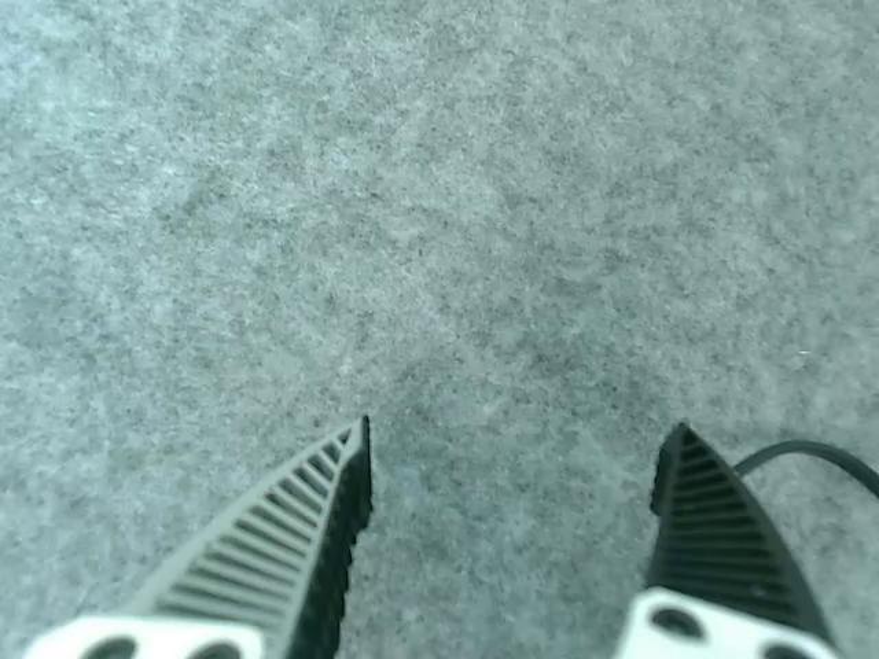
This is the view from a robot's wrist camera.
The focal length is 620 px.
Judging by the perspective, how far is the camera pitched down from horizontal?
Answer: 74 deg
